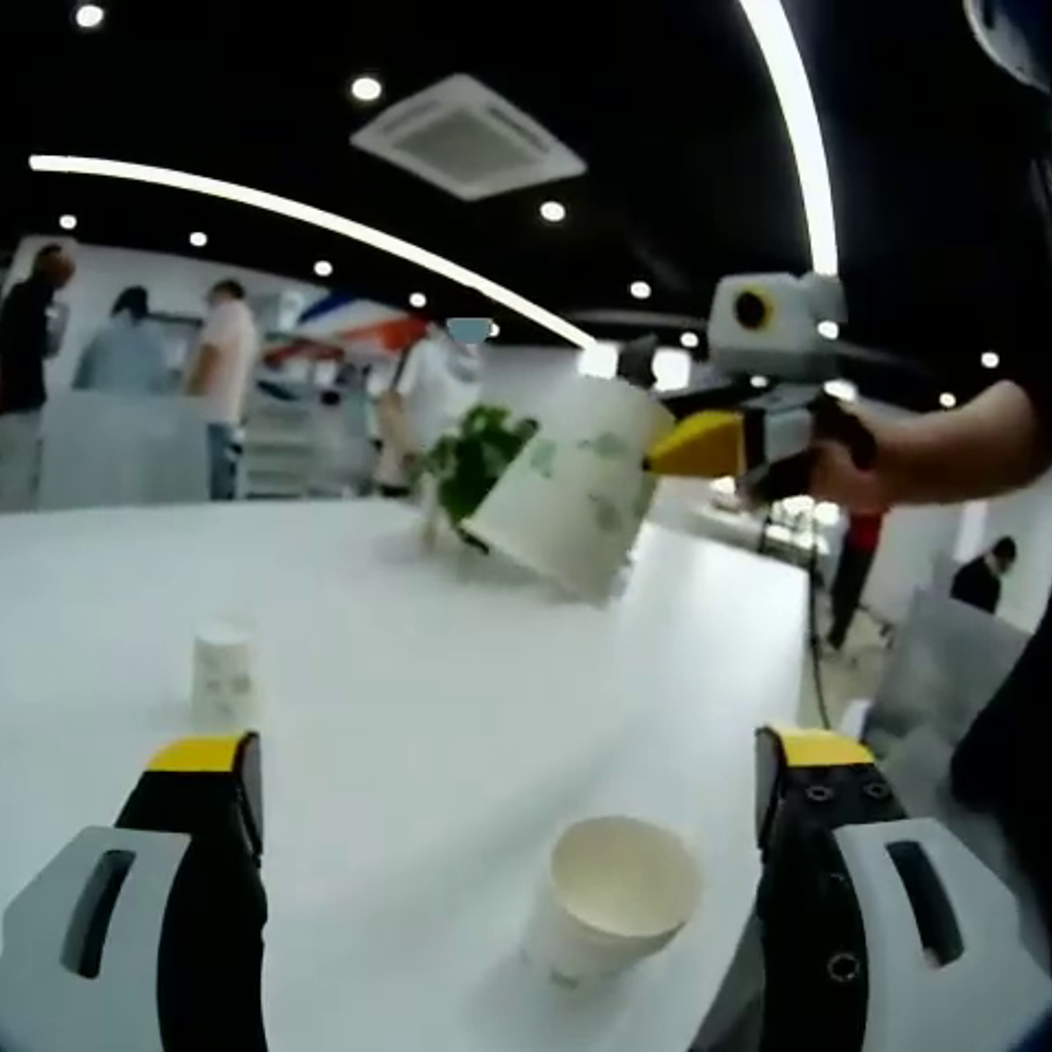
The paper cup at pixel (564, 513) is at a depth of 17 centimetres.
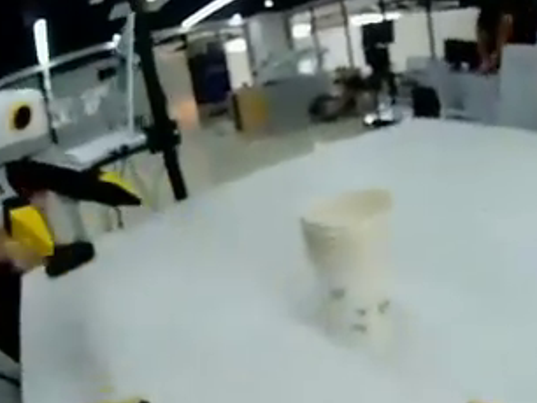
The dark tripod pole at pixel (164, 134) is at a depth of 79 centimetres.
